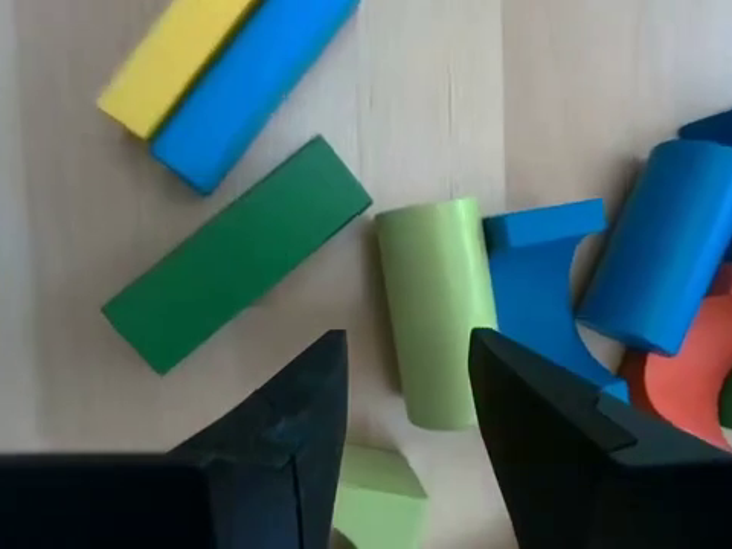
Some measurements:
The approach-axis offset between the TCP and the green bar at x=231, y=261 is 0.027 m.
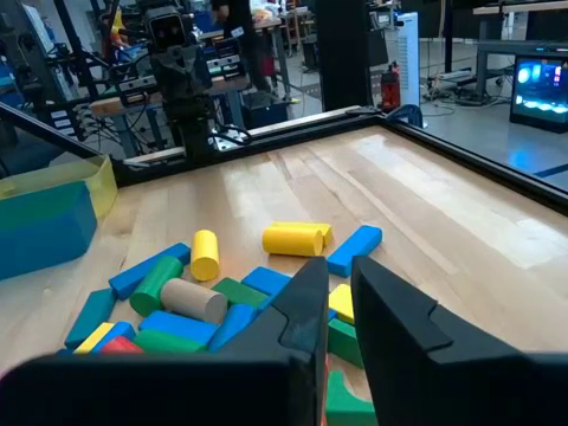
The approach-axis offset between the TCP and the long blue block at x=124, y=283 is 0.253 m.
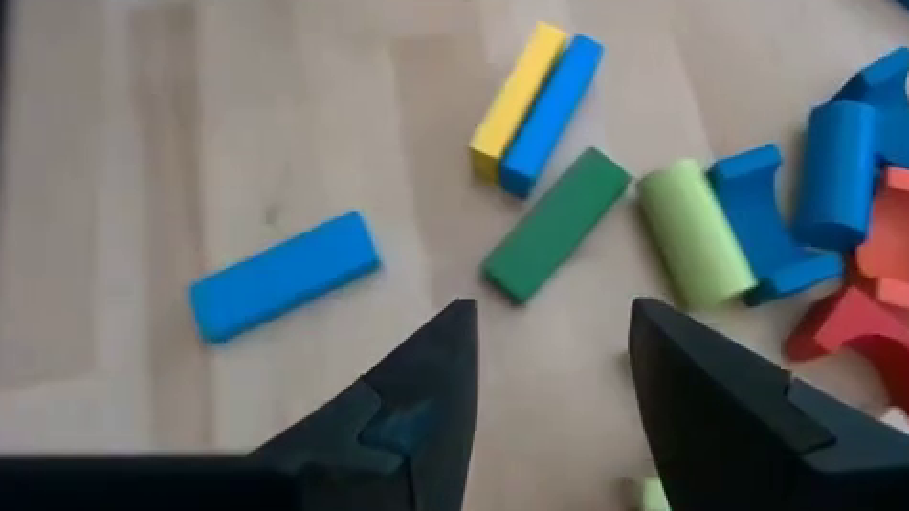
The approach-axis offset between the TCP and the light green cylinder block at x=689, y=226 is 0.141 m.
